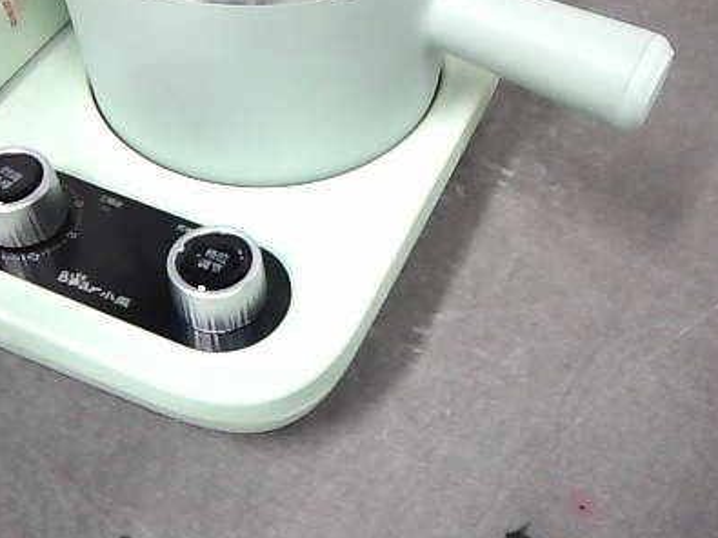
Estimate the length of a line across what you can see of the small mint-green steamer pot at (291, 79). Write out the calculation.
Real size: about 20.8 cm
Edges: (84, 59), (669, 59)
Size in the image = 669 - 84 = 585 px
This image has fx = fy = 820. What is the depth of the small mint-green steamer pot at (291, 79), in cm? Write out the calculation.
Distance from the camera = focal length * real size / size in the image = 820 * 20.8 / 585 = 29.2 cm
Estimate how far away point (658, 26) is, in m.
0.465
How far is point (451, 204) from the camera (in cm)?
39.4
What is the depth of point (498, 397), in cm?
33.7
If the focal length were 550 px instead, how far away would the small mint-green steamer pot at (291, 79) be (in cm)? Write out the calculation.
Distance from the camera = focal length * real size / size in the image = 550 * 20.8 / 585 = 19.6 cm
